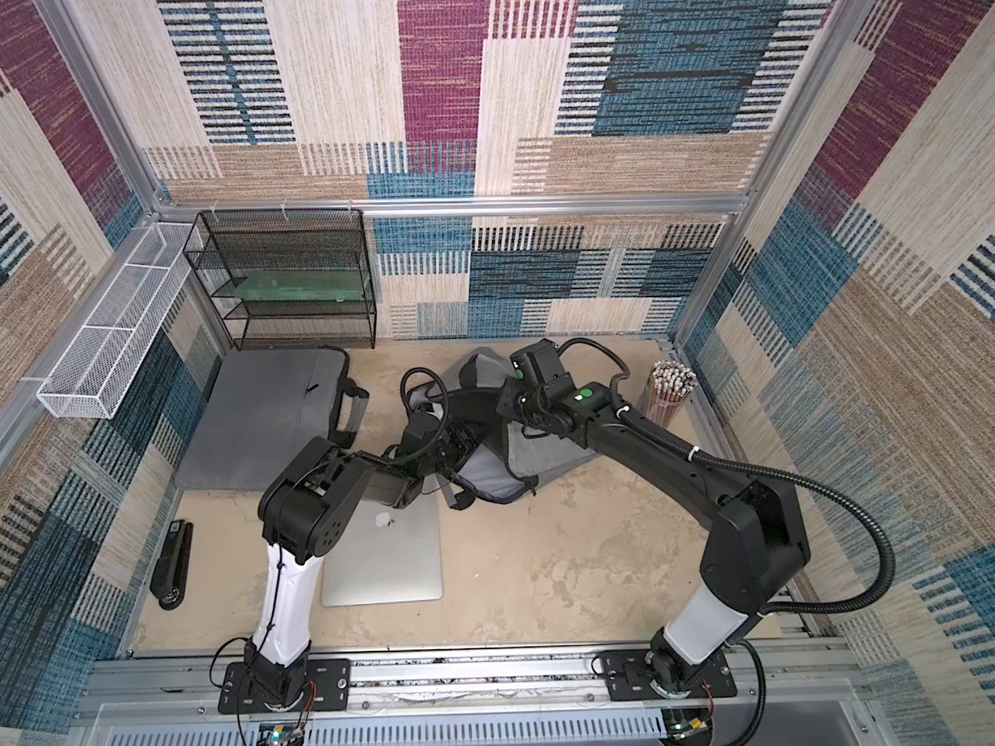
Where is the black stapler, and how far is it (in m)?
(168, 582), 0.803 m
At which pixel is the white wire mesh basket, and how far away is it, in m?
(91, 378), 0.716 m
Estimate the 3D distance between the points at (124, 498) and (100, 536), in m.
0.08
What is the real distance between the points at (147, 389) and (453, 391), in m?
0.60
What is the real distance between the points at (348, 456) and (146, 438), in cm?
54.5
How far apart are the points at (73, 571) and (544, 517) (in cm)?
79.7
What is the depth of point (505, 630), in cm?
80.1
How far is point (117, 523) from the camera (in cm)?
83.8
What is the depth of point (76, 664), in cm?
74.0
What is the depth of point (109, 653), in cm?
81.4
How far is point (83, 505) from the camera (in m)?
0.76
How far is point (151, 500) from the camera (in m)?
0.94
